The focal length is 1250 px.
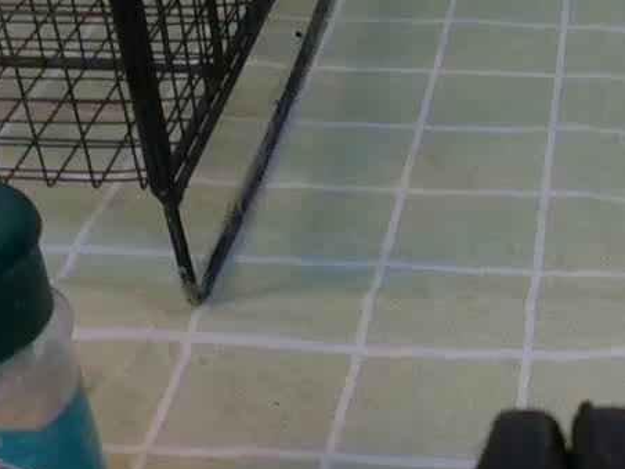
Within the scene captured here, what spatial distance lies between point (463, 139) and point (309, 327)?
0.107 meters

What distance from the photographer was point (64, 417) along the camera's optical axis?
0.886 ft

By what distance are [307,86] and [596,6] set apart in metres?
0.129

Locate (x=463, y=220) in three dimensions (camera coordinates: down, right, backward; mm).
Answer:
(-4, 48, -402)

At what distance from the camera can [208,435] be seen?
1.116ft

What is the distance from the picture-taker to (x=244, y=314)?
0.376 m

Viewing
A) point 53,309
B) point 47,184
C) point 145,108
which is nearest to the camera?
point 53,309

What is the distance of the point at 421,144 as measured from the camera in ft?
1.444

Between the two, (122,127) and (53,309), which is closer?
(53,309)

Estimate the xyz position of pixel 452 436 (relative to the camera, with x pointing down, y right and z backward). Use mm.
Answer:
(53, 36, -329)

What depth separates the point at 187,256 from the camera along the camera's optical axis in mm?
375

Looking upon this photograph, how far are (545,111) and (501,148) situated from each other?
0.030 meters

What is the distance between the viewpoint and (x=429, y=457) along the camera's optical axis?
0.324 meters

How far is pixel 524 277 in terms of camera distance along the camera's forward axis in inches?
14.82

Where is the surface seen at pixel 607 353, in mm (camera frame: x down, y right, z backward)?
(34, 82, -346)

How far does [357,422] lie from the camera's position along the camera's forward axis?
0.337m

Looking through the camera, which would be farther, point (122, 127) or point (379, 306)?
point (122, 127)

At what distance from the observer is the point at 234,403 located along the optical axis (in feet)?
1.143

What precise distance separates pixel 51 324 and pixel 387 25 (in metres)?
0.278

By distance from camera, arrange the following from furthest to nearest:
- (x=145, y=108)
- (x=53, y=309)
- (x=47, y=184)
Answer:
(x=47, y=184), (x=145, y=108), (x=53, y=309)

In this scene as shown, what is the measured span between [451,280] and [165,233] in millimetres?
94

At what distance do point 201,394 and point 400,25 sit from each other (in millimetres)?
212
